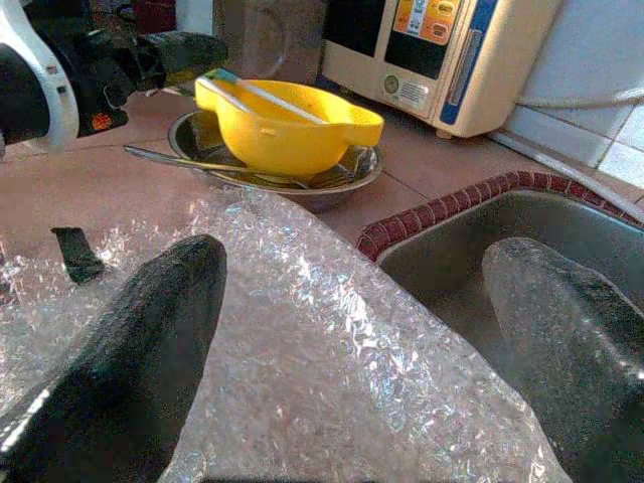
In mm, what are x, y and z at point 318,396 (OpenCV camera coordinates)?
(0, 58, 143)

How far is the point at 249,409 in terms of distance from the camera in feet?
0.455

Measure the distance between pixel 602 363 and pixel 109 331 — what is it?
0.076 meters

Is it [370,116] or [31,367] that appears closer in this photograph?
[31,367]

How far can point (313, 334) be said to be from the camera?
0.535ft

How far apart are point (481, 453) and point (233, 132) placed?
23.1 centimetres

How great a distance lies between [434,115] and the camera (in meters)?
0.413

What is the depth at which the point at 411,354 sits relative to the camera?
15.8 cm

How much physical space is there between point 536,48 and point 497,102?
7.5 centimetres

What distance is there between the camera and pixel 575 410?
0.069 meters

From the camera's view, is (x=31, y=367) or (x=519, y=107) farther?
(x=519, y=107)

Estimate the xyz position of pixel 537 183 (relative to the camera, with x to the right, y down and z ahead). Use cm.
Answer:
(22.3, -5.0, 41.0)

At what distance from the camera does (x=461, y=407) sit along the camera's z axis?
0.143m

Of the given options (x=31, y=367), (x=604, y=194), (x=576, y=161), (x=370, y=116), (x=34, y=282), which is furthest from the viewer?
(x=576, y=161)

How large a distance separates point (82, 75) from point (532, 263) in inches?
8.87

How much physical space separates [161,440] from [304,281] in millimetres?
119

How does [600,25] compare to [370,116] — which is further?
[600,25]

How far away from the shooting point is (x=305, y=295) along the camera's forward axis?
179 mm

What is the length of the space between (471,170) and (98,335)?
0.386 meters

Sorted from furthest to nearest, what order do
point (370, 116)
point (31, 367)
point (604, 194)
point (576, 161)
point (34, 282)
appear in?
point (576, 161), point (604, 194), point (370, 116), point (34, 282), point (31, 367)

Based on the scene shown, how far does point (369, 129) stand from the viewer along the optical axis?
0.283 m

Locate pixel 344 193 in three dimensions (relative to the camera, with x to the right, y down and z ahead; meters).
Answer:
(0.016, -0.026, 0.264)

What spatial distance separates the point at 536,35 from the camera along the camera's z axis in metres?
0.393
